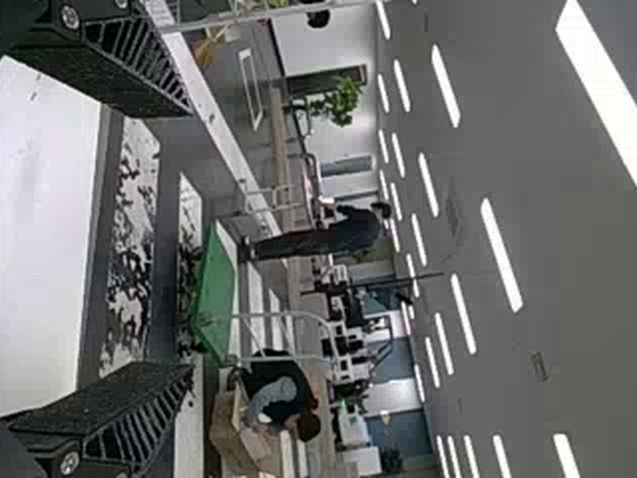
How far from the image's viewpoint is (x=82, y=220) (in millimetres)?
680

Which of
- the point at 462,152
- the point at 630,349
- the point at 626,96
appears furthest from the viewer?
the point at 462,152

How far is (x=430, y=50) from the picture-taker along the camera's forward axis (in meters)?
6.096

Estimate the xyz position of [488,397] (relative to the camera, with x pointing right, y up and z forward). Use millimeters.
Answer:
(2428, -2258, 5979)

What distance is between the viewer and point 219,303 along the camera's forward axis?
9.789 feet

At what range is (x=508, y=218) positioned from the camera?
4.230 metres

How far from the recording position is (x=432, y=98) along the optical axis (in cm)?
637.3

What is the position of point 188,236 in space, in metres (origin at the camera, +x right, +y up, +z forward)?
(-0.911, 0.022, 3.128)

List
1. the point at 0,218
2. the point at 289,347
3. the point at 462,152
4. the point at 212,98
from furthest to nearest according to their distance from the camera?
the point at 289,347 → the point at 462,152 → the point at 212,98 → the point at 0,218

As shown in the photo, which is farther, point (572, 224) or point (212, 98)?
point (212, 98)

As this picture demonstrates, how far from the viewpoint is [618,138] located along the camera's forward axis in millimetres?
2190

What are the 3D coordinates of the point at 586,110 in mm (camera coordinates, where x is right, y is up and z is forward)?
(1707, 820, 2614)

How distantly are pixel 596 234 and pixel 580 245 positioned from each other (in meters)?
0.252

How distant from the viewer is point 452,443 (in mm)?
9255

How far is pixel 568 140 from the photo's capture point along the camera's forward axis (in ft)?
9.483

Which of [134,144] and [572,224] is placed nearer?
[134,144]

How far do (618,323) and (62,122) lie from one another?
3076 millimetres

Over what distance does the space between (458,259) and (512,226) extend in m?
2.373

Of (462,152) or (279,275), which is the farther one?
(279,275)

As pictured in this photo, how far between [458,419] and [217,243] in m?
7.132

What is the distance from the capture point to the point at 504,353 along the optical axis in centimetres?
494.4

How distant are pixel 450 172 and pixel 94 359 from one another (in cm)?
533.3

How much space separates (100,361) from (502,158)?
149.68 inches
